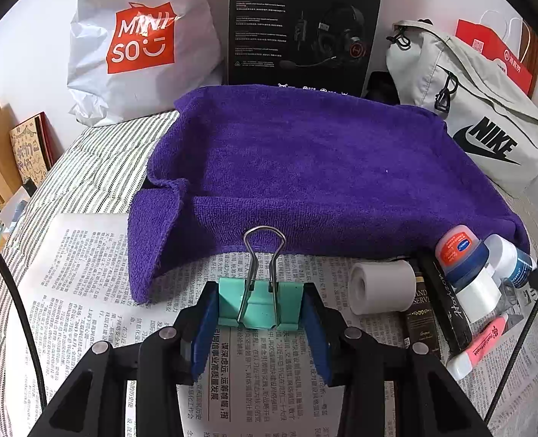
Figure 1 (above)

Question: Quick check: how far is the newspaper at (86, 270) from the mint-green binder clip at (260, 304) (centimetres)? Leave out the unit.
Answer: 11.7

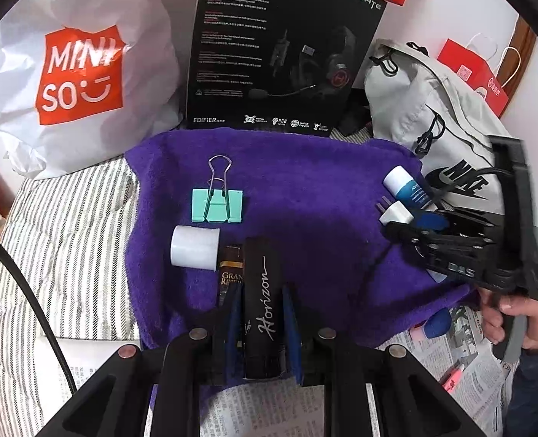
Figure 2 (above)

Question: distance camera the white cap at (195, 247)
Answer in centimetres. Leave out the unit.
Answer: 14.4

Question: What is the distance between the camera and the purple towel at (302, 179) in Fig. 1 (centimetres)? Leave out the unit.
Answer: 18.4

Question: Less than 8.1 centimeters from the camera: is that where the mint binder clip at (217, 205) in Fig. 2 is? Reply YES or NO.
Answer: NO

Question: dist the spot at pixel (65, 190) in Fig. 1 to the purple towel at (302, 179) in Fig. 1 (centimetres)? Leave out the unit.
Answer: 23.6

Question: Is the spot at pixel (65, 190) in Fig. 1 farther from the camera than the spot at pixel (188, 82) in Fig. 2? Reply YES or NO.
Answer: NO

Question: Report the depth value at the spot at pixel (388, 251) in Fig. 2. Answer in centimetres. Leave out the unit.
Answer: 21.6

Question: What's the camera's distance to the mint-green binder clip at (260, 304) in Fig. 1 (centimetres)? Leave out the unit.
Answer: 10.6

